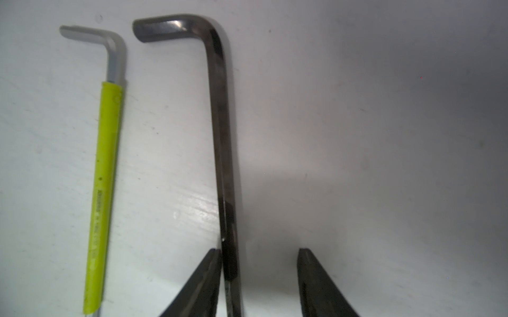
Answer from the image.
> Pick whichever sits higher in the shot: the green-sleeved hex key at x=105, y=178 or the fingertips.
the green-sleeved hex key at x=105, y=178
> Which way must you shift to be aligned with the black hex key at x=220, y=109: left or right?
left
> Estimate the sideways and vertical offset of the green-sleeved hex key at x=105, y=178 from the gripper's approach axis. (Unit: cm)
left by 7.8 centimeters, up by 3.7 centimeters
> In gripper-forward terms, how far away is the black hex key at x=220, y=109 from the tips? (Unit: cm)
roughly 2.6 centimeters
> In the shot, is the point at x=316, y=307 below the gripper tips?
yes
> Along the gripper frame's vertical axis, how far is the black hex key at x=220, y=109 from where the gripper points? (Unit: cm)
up by 6.9 centimeters
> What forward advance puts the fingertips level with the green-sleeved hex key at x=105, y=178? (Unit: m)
roughly 0.016 meters
